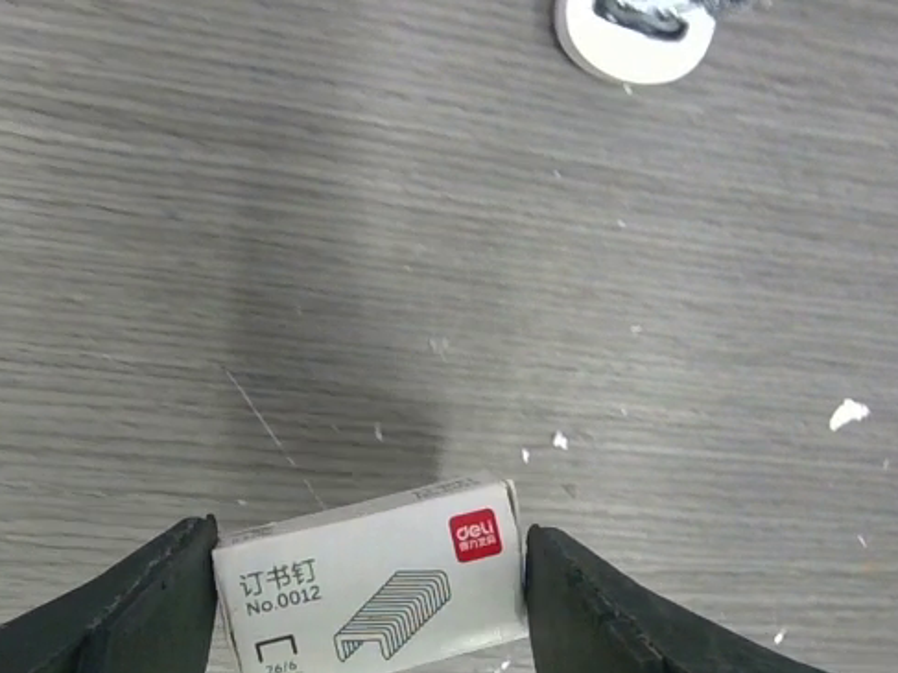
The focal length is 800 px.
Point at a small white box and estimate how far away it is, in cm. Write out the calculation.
Position in the image: (367, 589)
Endpoints: (229, 628), (521, 545)
Size in pixels = sqrt((521 - 229)**2 + (628 - 545)**2) = 304 px
True size ~ 5.3 cm
Distance = focal length * true size / size in pixels = 800 * 5.3 / 304 = 13.9 cm
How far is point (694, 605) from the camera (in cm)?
20.4
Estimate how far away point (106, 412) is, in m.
0.16
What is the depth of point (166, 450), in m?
0.17
